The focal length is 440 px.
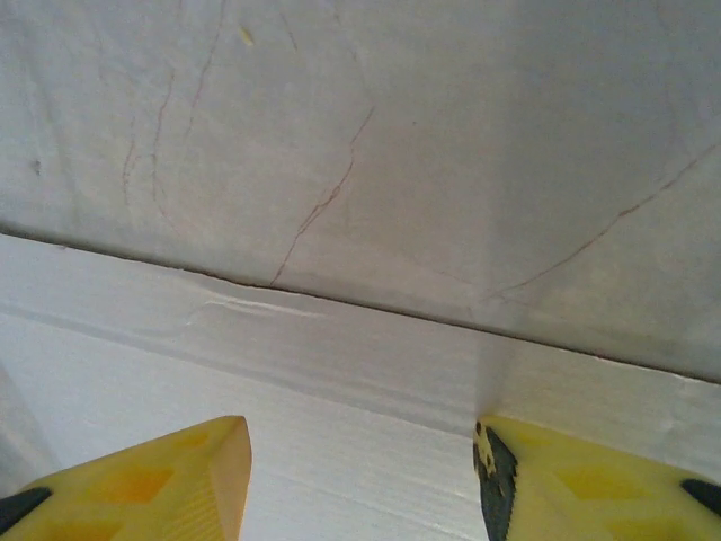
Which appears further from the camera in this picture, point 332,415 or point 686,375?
point 332,415

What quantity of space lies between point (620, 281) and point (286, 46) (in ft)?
0.20

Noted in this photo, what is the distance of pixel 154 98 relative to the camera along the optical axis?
76mm

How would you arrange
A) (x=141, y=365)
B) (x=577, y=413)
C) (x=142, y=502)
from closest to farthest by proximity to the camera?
(x=142, y=502) → (x=577, y=413) → (x=141, y=365)

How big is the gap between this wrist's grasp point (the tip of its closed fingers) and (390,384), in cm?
1.5

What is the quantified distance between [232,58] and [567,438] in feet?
0.28

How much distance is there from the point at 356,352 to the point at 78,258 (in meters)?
0.08

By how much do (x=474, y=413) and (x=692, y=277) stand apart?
5.2 cm

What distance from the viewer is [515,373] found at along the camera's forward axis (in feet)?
0.29

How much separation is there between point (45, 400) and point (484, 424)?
0.637 feet

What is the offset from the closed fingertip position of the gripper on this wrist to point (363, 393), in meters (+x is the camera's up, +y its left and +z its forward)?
(0.005, 0.000, 0.016)

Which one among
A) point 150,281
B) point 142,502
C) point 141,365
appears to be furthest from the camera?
point 141,365

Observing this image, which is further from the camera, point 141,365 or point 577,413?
point 141,365

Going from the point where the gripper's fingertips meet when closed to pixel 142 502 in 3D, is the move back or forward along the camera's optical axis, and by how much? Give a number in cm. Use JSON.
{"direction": "back", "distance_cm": 3.2}

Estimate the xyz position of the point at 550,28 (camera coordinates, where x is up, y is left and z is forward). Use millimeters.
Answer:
(29, -23, 52)

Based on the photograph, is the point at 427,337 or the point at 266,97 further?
the point at 427,337

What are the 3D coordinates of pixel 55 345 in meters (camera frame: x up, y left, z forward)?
(-0.026, 0.105, 0.153)

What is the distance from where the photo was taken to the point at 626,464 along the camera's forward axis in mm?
68

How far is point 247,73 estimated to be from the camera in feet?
0.22

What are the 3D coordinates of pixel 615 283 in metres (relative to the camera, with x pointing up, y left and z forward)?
(-0.002, -0.041, 0.069)

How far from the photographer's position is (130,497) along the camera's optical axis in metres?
0.07

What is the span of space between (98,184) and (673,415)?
123mm

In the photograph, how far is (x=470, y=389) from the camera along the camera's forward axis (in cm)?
9.5

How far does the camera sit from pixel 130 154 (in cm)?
8.6

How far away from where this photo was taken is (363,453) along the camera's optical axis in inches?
5.01

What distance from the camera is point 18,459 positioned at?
0.28 meters

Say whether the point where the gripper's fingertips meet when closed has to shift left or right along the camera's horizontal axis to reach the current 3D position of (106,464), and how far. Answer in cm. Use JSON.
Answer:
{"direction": "left", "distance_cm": 4.1}
